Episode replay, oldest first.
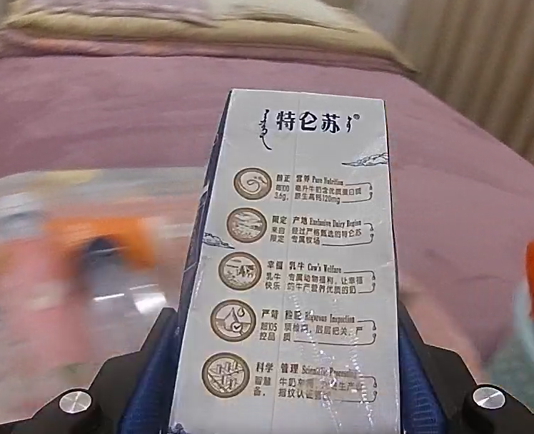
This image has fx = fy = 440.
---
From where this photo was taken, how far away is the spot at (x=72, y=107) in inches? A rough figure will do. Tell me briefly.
It's 39 inches away.
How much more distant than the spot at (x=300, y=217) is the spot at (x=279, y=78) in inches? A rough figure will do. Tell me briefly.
Depth difference is 54 inches.
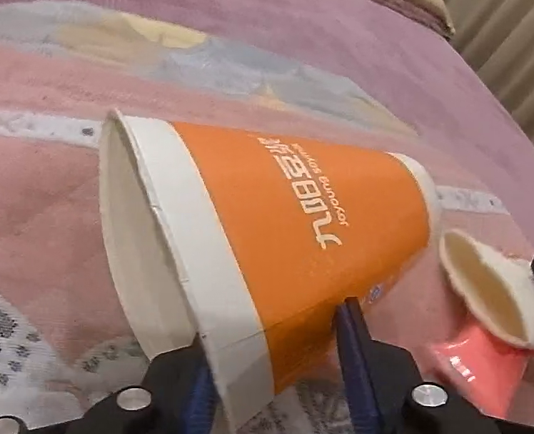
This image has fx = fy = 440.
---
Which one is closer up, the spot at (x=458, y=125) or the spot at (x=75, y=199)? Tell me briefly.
The spot at (x=75, y=199) sits closer.
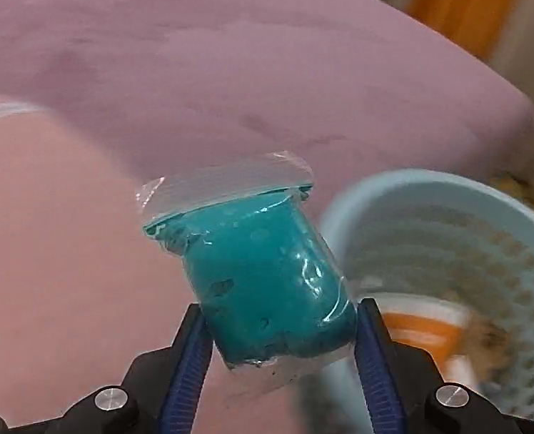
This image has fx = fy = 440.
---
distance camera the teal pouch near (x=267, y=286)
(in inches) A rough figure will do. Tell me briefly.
Roughly 4 inches from the viewpoint.
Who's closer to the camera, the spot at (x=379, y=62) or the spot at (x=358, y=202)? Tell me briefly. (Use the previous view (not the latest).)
Closer: the spot at (x=358, y=202)
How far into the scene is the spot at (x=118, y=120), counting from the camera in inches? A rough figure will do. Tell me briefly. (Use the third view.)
It's roughly 23 inches from the lens.
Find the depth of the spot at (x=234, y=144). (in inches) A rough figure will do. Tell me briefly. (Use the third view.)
Its depth is about 23 inches.
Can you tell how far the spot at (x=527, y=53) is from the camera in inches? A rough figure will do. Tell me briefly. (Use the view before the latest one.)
Looks like 72 inches.
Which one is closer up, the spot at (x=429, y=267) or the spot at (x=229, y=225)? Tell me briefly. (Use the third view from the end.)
The spot at (x=229, y=225) sits closer.
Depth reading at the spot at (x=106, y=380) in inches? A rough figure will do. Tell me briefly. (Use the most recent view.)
It's roughly 7 inches from the lens.
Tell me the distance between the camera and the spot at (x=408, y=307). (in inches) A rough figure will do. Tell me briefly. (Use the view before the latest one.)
Approximately 8 inches.
